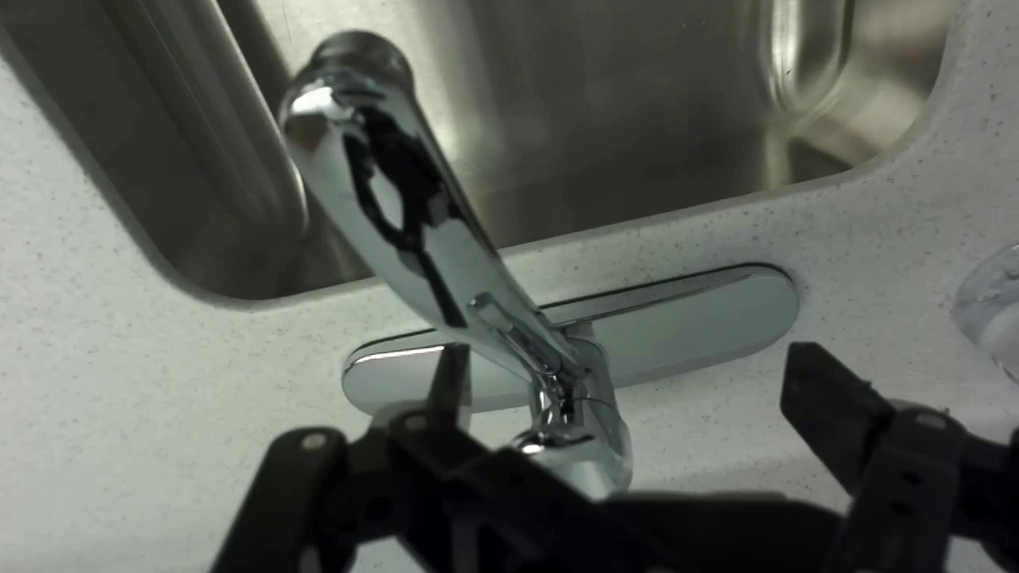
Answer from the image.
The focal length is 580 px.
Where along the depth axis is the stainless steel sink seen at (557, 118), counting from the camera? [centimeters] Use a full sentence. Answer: The stainless steel sink seen at (557, 118) has a depth from the camera of 40.6 cm.
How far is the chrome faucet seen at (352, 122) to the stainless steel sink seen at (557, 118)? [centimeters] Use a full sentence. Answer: Between the chrome faucet seen at (352, 122) and the stainless steel sink seen at (557, 118), the distance is 32.4 cm.
